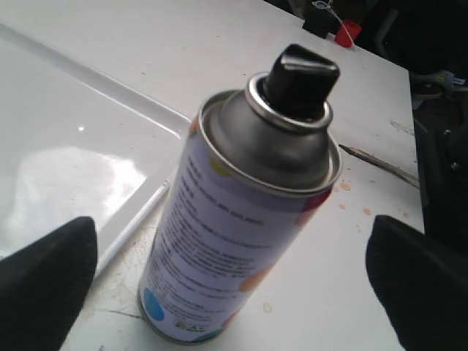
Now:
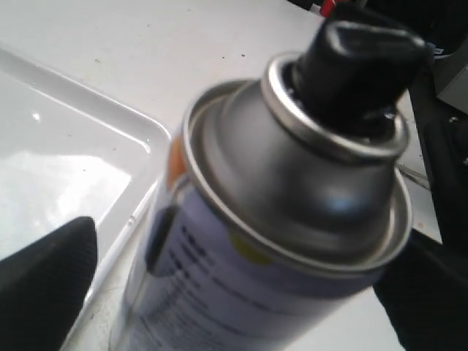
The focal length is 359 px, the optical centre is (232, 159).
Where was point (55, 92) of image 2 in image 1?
[112, 93]
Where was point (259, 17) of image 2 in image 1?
[278, 43]
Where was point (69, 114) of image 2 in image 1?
[122, 109]
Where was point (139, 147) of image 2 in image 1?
[172, 136]
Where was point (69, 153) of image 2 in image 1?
[121, 136]
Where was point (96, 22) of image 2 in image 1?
[143, 43]
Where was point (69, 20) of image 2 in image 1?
[122, 42]
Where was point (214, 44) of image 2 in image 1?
[237, 63]
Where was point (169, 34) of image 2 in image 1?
[200, 54]
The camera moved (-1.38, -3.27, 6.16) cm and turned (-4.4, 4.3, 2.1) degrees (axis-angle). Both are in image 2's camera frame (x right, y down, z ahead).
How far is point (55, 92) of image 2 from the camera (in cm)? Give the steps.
Match in image 1: (112, 93)
Lens distortion: small
Without the rotation = (112, 93) rotated by (4.4, -4.3, -2.1) degrees = (76, 67)
Parallax in y = 67 - 92 = -25 px
Pixels from centre = 67 - 159 = -92 px
Depth = (focal length × move down - pixels from centre × move ahead) / parallax = (359 × (-3.27) - (-92) × 6.16) / (-25) = (-1173.93 - (-566.72)) / (-25) = -607.21 / (-25) = 24.3 cm
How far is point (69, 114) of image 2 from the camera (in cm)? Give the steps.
Match in image 1: (122, 109)
Lens distortion: small
Without the rotation = (122, 109) rotated by (4.4, -4.3, -2.1) degrees = (88, 84)
Parallax in y = 84 - 114 = -30 px
Pixels from centre = 84 - 159 = -75 px
Depth = (focal length × move down - pixels from centre × move ahead) / parallax = (359 × (-3.27) - (-75) × 6.16) / (-30) = (-1173.93 - (-462)) / (-30) = -711.93 / (-30) = 23.7 cm
